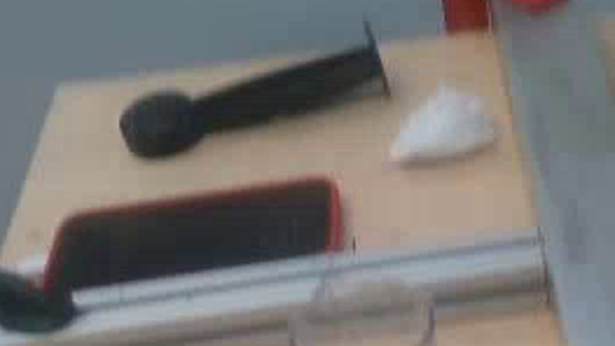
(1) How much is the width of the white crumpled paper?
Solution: 5.1 cm
